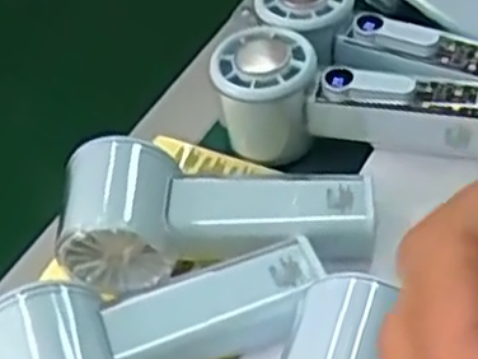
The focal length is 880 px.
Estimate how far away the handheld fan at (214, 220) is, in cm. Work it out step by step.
Opposite edges: (62, 206), (372, 250)
Real size ~ 15.4 cm
Size in the image = sqrt((372 - 62)**2 + (250 - 206)**2) = 313 px
Distance = focal length * real size / size in the image = 880 * 15.4 / 313 = 43.3 cm
